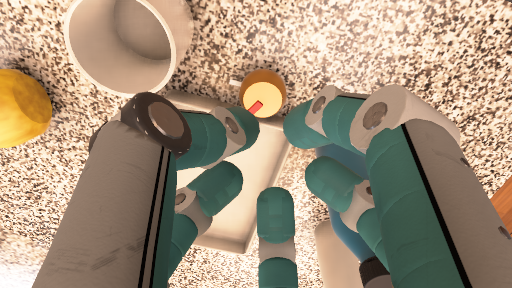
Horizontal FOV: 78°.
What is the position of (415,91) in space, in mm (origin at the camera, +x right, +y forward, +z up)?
(185, 368, 61)

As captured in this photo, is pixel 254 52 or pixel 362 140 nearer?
pixel 362 140

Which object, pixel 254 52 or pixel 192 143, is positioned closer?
pixel 192 143

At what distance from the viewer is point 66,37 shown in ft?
0.834

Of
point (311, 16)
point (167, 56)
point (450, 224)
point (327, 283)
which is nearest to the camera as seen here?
point (450, 224)

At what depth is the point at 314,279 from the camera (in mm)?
574

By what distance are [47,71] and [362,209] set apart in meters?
0.389

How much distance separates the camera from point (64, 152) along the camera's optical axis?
43.2 centimetres

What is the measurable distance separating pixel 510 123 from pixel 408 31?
0.612 feet

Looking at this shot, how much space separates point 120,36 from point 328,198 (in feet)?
0.986

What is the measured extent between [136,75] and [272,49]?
0.144m

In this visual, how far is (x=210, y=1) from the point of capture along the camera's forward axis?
0.321 metres

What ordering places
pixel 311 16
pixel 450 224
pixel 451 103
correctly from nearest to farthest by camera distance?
pixel 450 224 → pixel 311 16 → pixel 451 103

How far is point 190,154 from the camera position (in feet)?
0.277

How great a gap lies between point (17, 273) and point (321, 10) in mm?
689

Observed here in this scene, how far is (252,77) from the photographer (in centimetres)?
33.3

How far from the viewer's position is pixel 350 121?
8.4 centimetres

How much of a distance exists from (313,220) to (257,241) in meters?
0.101

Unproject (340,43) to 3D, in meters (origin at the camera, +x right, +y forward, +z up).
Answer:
(0.091, 0.340, 0.108)

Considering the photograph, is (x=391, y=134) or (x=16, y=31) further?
(x=16, y=31)

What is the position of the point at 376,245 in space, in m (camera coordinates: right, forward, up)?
(0.045, 0.118, -0.038)

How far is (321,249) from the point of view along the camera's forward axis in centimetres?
45.7

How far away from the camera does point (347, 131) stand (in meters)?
0.085
